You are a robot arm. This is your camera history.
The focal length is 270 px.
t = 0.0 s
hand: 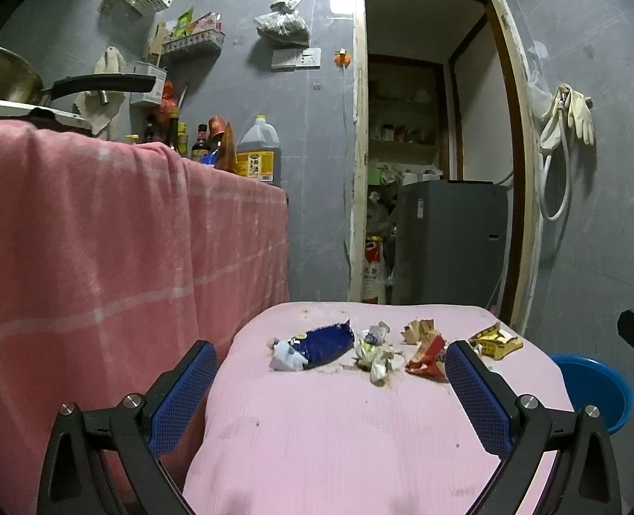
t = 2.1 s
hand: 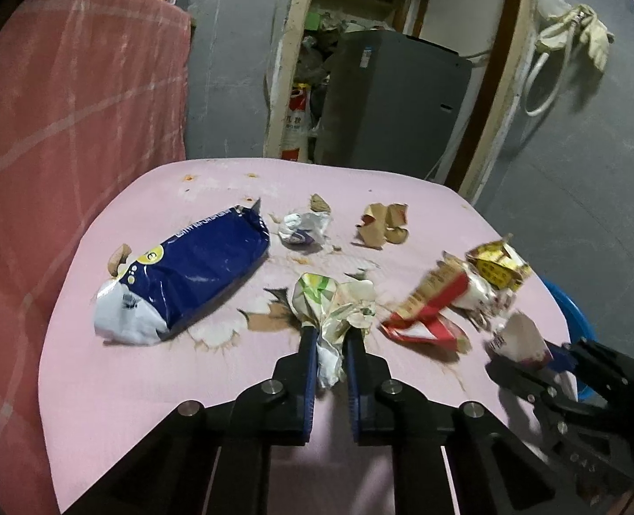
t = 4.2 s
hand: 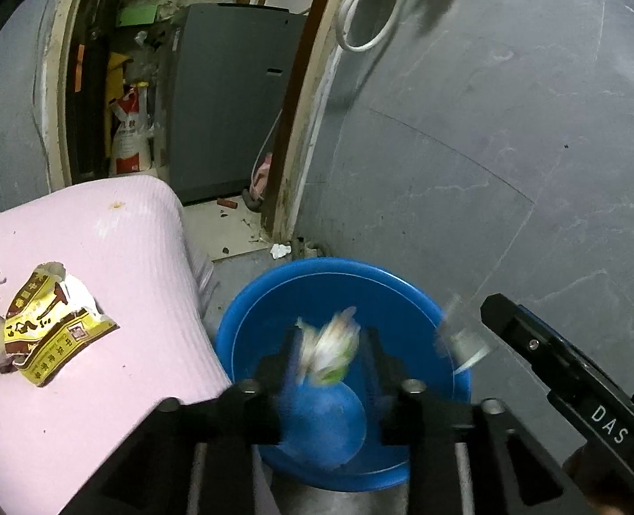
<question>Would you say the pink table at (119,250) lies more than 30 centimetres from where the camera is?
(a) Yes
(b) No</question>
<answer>b</answer>
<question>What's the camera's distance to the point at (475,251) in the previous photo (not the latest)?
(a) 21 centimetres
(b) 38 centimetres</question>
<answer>a</answer>
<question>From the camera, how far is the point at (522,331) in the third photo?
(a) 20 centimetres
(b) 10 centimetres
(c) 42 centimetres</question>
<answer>b</answer>
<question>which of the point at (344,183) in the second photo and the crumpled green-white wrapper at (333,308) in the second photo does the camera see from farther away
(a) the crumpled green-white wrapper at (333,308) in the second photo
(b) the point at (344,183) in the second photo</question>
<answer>b</answer>
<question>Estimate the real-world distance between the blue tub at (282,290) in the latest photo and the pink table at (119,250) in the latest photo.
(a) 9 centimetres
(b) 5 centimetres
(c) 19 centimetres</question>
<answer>c</answer>
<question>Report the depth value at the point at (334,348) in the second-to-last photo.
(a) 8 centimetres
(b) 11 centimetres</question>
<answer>b</answer>
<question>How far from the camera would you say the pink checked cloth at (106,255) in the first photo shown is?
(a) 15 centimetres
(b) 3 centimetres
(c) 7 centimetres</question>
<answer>a</answer>
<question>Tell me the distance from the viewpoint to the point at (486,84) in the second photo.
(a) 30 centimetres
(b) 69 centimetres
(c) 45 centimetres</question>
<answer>b</answer>
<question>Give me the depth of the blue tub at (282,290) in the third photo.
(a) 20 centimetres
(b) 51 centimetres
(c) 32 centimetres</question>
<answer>c</answer>
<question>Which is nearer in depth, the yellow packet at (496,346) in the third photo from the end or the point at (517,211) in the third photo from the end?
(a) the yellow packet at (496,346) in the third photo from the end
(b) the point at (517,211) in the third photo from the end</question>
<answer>a</answer>
